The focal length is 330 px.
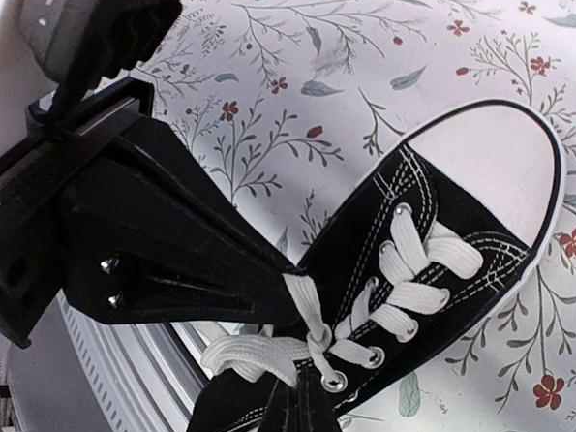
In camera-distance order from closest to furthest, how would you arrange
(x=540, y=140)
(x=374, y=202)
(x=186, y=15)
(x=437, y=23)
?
(x=540, y=140) < (x=374, y=202) < (x=437, y=23) < (x=186, y=15)

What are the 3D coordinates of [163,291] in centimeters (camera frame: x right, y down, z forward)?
(-4.4, 2.6, 10.9)

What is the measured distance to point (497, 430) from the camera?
0.116 m

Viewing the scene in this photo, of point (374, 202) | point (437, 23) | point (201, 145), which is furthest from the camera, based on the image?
point (201, 145)

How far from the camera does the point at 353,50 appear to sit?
20.4cm

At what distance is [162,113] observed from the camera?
298 mm

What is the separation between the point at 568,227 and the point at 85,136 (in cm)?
20.4

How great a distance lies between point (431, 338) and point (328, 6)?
0.243 m

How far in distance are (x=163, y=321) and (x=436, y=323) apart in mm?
106

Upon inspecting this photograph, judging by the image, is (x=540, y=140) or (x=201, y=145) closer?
(x=540, y=140)

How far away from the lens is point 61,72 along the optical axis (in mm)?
53

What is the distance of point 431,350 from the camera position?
4.66 inches

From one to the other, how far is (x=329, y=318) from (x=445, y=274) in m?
0.060

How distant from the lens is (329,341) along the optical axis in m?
0.119

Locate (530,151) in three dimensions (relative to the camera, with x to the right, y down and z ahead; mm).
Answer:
(95, -26, 104)

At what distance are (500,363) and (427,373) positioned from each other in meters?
0.037

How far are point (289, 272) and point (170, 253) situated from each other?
0.039 m

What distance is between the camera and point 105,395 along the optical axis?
0.851ft

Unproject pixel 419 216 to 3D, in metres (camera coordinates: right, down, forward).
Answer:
(0.053, 0.000, 0.125)

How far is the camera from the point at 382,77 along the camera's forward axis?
189mm

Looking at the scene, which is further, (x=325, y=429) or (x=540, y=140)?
(x=540, y=140)

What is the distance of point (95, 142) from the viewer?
0.084 m

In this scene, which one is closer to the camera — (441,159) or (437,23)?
(441,159)
